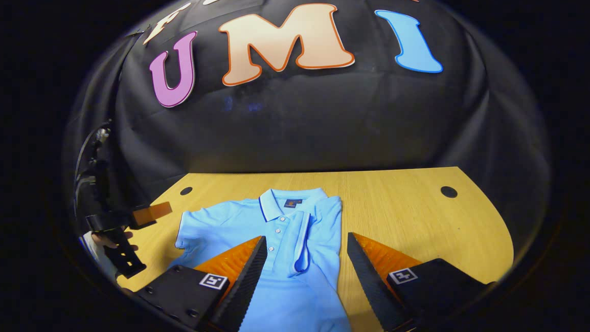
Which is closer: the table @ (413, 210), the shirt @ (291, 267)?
shirt

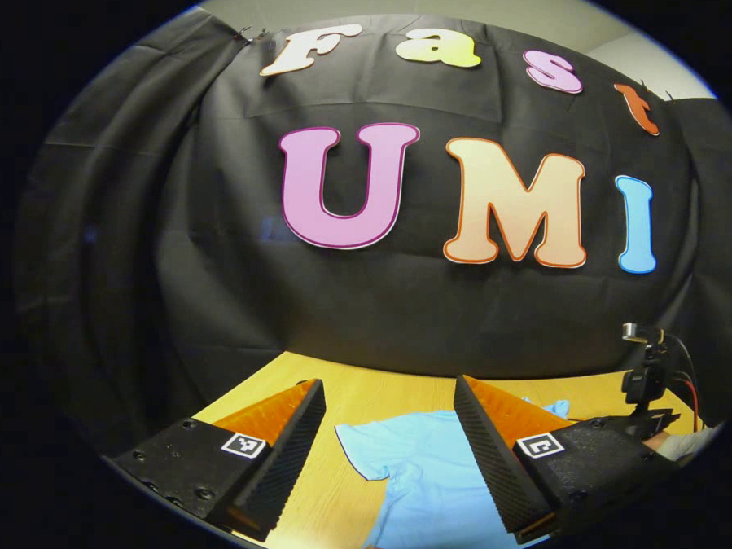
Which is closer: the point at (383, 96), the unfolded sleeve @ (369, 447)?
unfolded sleeve @ (369, 447)

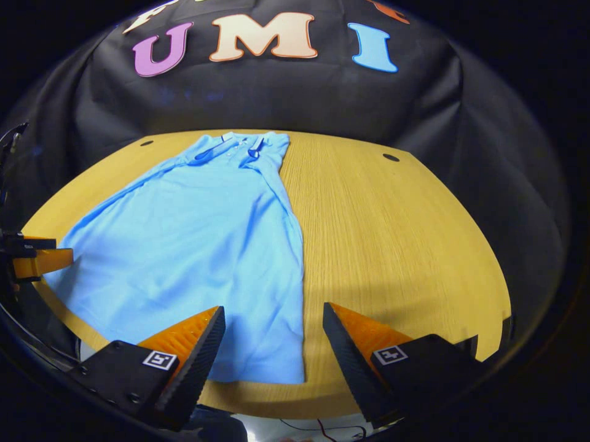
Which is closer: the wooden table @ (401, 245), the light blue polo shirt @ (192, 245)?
light blue polo shirt

